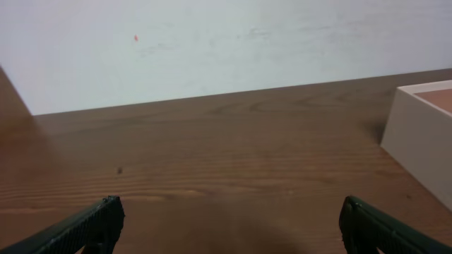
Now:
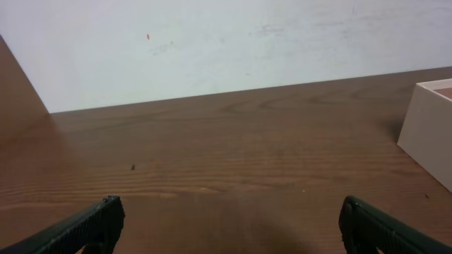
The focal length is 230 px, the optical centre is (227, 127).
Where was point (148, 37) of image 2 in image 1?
[136, 39]
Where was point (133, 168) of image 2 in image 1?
[119, 172]
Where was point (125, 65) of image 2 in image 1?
[112, 66]
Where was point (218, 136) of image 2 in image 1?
[207, 138]
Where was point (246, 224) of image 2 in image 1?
[234, 226]
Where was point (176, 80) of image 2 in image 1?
[165, 82]
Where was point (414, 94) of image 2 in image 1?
[396, 97]
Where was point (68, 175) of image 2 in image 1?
[52, 179]
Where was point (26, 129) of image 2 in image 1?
[7, 132]
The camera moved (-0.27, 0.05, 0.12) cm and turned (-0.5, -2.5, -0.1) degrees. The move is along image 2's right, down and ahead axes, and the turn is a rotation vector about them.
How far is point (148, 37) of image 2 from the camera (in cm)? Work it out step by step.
Match in image 1: (136, 39)
Lens distortion: small
With the camera's turn undone = (136, 39) rotated by (0.5, 2.5, 0.1) degrees = (147, 38)
Disparity in x = 147 − 148 = -1 px, too small to triangulate
Depth by eye ≈ 53.4 cm
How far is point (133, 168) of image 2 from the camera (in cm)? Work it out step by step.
Match in image 1: (119, 172)
Lens distortion: small
With the camera's turn undone = (119, 172) rotated by (0.5, 2.5, 0.1) degrees = (131, 169)
Disparity in x = 131 − 133 = -2 px, too small to triangulate
Depth by eye ≈ 39.7 cm
